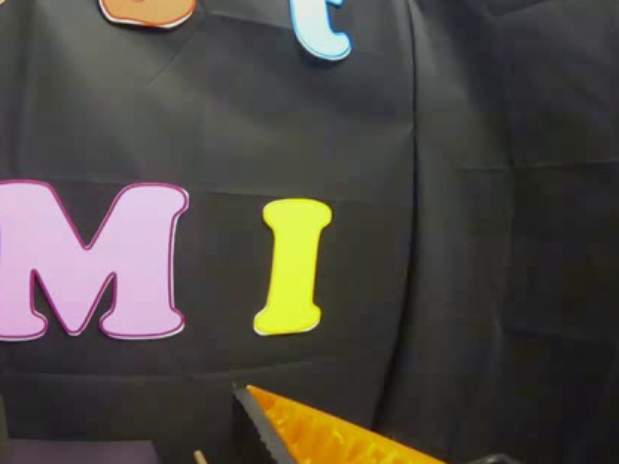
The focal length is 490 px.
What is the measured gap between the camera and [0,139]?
69.3cm

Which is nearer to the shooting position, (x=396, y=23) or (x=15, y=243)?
(x=15, y=243)

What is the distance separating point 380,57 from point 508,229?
1.992 ft

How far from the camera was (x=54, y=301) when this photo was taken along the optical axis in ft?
2.380

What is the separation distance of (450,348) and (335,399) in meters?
0.288

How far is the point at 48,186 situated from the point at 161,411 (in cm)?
52.0

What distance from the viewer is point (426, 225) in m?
1.178

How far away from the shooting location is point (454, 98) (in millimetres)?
1189

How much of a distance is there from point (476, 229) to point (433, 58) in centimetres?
54.8

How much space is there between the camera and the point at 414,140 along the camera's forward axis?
125.3 cm

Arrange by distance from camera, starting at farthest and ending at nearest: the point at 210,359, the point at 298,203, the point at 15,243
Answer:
the point at 298,203 > the point at 210,359 > the point at 15,243

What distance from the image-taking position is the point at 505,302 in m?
1.004

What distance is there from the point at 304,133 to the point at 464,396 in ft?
2.507

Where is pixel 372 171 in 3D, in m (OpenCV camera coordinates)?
(0.154, -0.156, 1.147)

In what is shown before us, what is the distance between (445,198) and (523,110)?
0.305m

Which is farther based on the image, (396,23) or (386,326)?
(396,23)

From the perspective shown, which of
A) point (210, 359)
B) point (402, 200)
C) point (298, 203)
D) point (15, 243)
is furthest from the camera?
point (402, 200)

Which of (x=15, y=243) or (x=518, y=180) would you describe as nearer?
(x=15, y=243)

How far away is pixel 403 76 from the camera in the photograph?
127.7 cm

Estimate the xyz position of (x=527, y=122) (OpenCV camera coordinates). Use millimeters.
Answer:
(522, -255, 1016)

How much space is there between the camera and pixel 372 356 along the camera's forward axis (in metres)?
1.118

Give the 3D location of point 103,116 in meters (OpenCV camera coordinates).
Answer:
(-0.364, -0.241, 0.800)

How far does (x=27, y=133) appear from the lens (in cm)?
72.1
